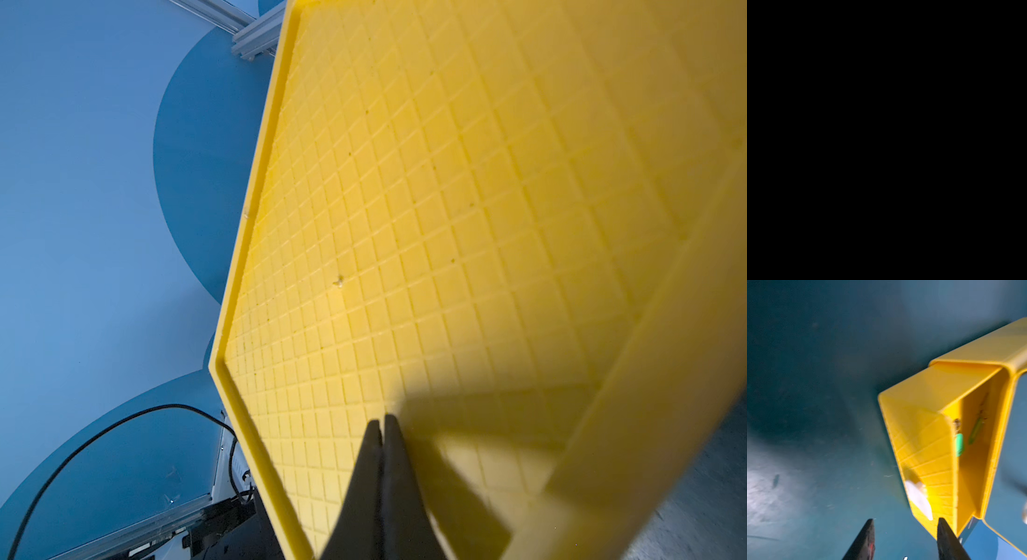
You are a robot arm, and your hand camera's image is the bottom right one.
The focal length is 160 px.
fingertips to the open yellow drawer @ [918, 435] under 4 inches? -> Yes
